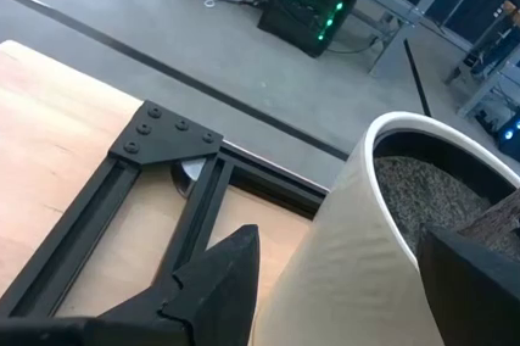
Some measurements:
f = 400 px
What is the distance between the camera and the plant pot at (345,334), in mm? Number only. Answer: 147
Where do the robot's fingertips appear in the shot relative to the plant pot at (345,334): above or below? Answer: above
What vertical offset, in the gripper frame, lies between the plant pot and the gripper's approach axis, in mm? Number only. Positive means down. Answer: 51
